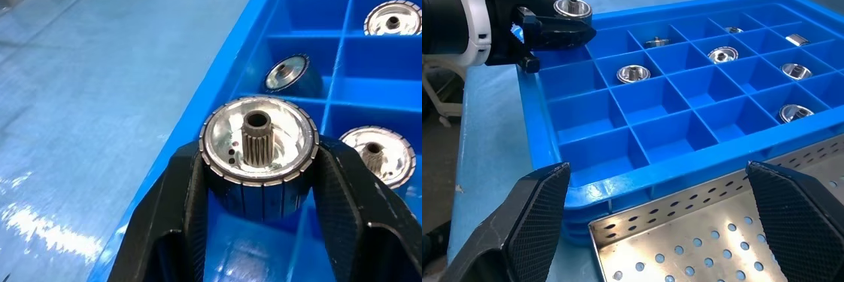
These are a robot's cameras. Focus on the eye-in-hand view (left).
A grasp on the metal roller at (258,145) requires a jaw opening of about 3 cm.
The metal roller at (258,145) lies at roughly 9 cm from the camera.
